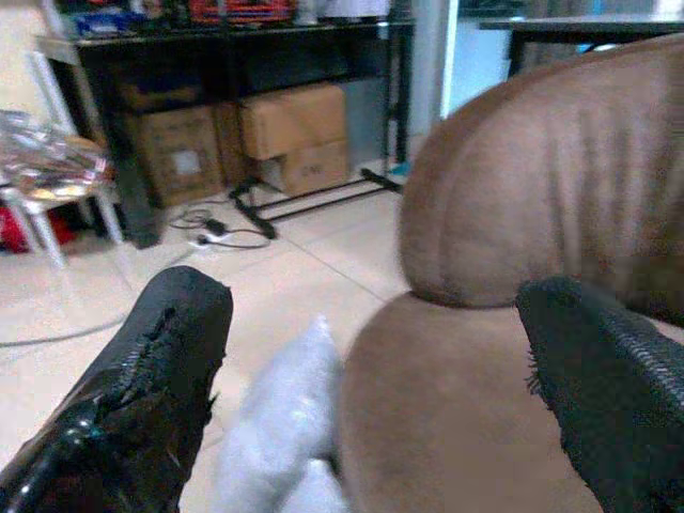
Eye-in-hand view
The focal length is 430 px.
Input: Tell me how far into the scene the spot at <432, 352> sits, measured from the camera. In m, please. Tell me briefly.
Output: Maybe 0.522 metres.
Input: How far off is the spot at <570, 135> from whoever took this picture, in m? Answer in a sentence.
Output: The depth is 0.558 metres.
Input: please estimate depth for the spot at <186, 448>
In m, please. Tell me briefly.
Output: Approximately 0.071 metres.
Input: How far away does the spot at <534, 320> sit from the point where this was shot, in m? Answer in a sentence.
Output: Its depth is about 0.098 metres.
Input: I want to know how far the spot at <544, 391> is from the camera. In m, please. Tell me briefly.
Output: 0.096 metres, roughly.
